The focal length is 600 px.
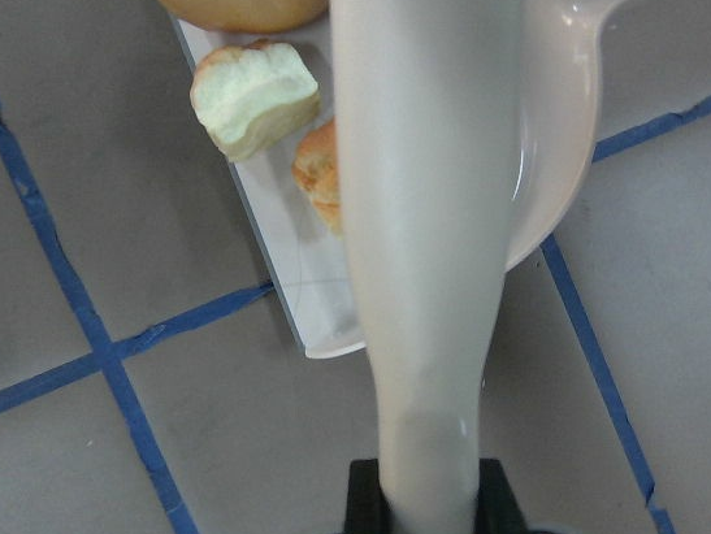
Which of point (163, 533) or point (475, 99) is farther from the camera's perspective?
point (163, 533)

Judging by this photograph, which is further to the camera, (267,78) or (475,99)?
(267,78)

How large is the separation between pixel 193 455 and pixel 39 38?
22.0 cm

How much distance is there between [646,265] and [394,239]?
261mm

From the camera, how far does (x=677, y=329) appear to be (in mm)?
338

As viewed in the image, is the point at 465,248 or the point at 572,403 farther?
the point at 572,403

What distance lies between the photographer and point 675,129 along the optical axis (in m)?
0.343

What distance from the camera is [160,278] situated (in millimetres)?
307

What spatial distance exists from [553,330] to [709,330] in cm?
9.6

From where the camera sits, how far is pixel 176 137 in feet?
1.018

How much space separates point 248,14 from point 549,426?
258 millimetres

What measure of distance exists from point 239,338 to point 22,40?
0.180 m

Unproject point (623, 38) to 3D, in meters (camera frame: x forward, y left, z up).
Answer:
(0.341, -0.153, 0.130)

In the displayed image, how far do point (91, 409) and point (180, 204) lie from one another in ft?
0.364

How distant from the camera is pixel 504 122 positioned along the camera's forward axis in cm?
13.0

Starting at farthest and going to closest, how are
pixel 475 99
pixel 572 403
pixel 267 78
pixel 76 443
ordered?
pixel 572 403 → pixel 76 443 → pixel 267 78 → pixel 475 99

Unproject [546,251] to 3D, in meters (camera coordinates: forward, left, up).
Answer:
(0.331, -0.106, 0.009)

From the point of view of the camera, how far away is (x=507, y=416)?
1.065ft

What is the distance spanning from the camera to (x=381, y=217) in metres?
0.129

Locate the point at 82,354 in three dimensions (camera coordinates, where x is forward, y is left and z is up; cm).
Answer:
(30.2, 13.5, -4.3)

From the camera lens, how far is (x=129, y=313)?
1.000 feet

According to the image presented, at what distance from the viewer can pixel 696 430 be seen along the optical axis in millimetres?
337

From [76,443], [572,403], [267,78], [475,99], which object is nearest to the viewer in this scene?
[475,99]
